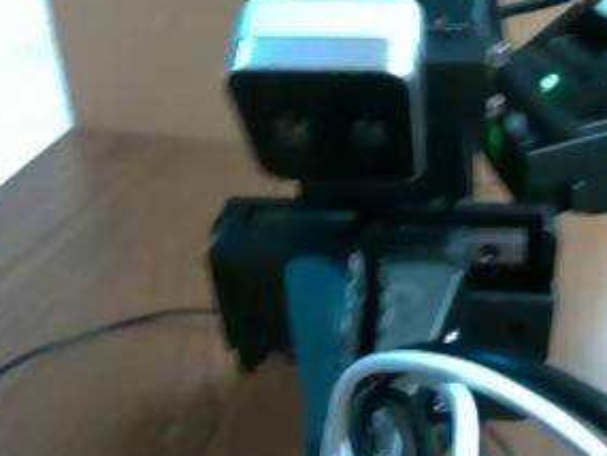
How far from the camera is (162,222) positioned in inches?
31.20

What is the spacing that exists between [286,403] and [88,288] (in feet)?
0.802

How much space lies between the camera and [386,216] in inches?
7.97

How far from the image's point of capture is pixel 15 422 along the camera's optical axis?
0.529m

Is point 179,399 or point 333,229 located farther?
point 179,399

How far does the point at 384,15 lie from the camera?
0.497 ft

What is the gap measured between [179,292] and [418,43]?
0.545 m

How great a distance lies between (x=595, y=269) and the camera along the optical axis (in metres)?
0.701

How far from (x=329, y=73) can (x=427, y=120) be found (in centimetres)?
3.5

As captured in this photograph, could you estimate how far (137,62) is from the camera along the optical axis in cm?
95.8

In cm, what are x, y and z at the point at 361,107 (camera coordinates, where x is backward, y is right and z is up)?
(-15.5, 1.3, 2.7)

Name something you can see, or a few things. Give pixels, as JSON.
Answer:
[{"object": "white strand", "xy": [584, 442]}]

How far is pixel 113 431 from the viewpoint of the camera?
519 mm

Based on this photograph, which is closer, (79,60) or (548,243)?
(548,243)

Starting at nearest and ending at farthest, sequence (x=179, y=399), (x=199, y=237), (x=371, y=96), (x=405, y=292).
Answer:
(x=371, y=96) < (x=405, y=292) < (x=179, y=399) < (x=199, y=237)

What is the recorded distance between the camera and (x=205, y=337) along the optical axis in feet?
2.003

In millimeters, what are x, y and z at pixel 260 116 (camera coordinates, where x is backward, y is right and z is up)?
(-162, -9, 25)

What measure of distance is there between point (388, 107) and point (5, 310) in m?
0.576
